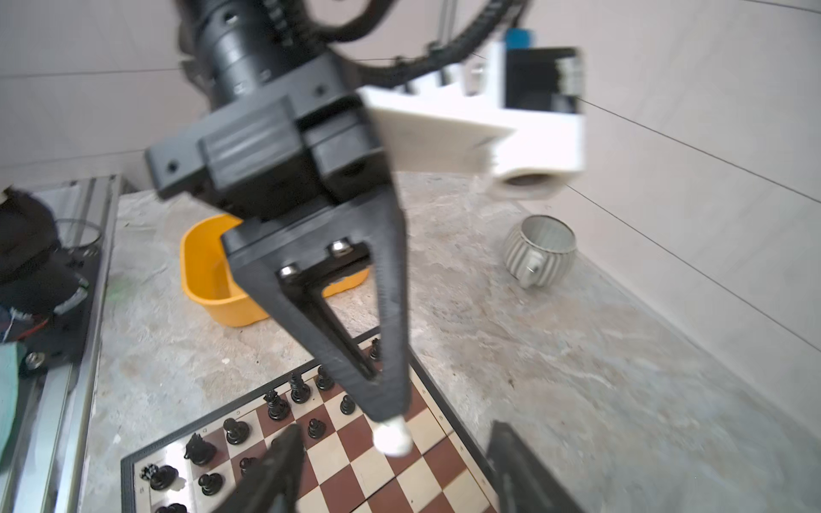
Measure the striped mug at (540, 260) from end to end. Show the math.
Actual size ≈ 10.8 cm
Edge pixels: (540, 215), (540, 285)
Size in the image = 285 - 215 = 70 px
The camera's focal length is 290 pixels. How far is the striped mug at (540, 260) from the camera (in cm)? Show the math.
Distance from the camera = focal length · actual size / size in the image = 290 · 10.8 / 70 = 44.7 cm
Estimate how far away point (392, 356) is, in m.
0.109
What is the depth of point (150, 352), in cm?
35.0
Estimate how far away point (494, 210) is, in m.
0.593
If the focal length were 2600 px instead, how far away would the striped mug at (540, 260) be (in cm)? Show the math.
Distance from the camera = focal length · actual size / size in the image = 2600 · 10.8 / 70 = 401.1 cm
